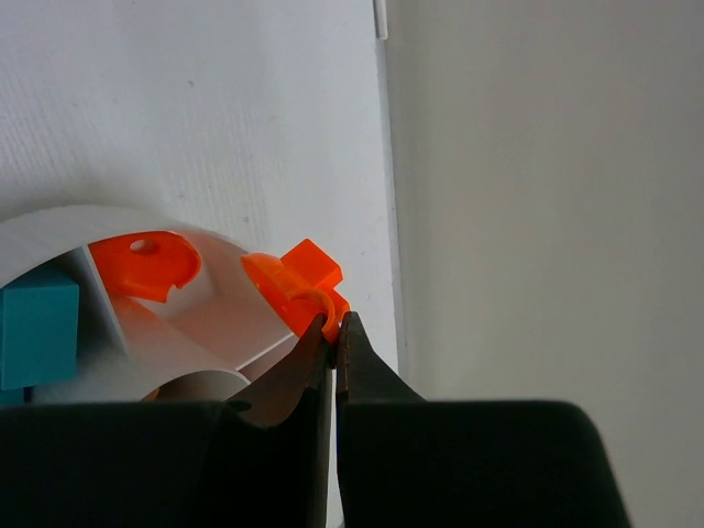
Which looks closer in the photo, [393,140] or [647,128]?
[647,128]

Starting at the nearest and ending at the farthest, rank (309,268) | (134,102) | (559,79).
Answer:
(309,268) → (134,102) → (559,79)

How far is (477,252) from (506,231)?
3.6 centimetres

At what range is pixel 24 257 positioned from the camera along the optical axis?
0.128m

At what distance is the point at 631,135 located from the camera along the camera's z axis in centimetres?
27.9

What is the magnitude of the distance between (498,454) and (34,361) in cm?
14.7

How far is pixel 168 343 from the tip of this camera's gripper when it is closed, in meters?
0.064

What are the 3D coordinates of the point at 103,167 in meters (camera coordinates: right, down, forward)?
(-0.125, -0.050, 0.214)

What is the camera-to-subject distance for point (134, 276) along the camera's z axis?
18.4cm

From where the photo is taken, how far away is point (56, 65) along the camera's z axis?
19.1 cm

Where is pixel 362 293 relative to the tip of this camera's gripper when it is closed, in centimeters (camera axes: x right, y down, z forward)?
(1.2, 0.4, 24.5)

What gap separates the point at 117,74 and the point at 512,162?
0.274m

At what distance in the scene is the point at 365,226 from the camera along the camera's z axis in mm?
376

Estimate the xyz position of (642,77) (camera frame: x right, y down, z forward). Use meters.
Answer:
(0.177, -0.116, 0.263)

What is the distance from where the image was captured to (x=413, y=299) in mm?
464

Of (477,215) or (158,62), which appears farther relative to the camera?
(477,215)

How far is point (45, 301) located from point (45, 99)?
0.114 m

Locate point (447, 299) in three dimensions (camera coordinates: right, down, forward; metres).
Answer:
(0.094, 0.033, 0.441)

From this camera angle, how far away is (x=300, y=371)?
9.3cm

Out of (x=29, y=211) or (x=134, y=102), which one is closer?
(x=29, y=211)

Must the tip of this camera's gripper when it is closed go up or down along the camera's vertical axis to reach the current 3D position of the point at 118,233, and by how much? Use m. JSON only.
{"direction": "up", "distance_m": 0.030}

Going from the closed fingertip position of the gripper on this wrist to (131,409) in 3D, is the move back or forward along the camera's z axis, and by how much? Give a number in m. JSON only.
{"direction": "back", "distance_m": 0.115}

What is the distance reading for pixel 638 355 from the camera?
331mm

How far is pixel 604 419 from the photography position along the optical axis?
371 millimetres

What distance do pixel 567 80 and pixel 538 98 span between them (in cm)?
2.2

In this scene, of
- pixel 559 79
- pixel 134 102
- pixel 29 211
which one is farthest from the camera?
pixel 559 79

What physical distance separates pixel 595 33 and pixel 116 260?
11.95 inches
